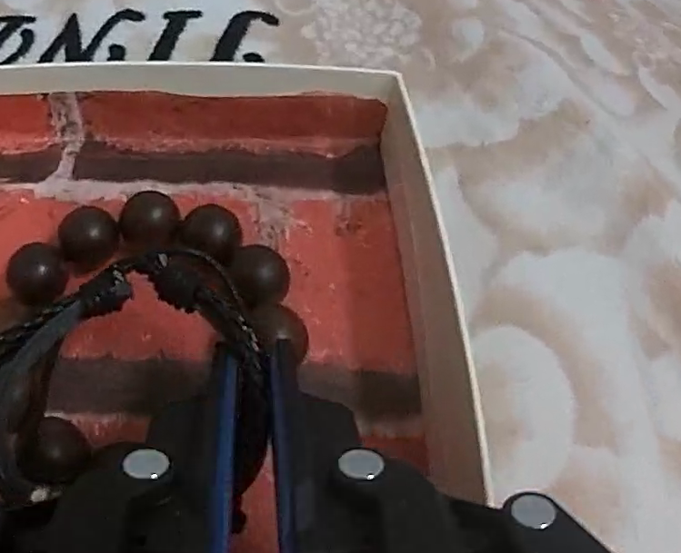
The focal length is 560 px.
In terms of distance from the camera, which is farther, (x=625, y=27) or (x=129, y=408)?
(x=625, y=27)

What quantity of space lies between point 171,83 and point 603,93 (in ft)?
0.641

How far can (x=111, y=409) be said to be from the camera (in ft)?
0.459

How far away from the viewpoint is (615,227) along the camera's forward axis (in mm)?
192

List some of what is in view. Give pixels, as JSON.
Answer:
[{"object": "black braided bracelet", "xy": [65, 330]}]

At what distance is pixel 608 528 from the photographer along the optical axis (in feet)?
0.451

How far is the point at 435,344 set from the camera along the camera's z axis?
0.485ft

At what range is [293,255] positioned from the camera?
0.576ft

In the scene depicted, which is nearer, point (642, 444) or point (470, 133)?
point (642, 444)

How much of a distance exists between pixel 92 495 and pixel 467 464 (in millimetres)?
85

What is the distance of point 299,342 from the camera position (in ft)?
0.485

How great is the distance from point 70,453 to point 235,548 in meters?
0.047

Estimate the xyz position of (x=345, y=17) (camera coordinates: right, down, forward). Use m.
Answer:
(0.005, -0.122, 0.246)

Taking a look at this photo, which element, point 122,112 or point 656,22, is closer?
point 122,112

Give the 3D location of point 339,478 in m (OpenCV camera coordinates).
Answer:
(0.001, 0.028, 0.076)

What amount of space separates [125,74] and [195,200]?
0.166 feet

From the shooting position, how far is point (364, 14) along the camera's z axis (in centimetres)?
24.8

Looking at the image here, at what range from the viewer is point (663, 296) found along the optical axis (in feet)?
0.588
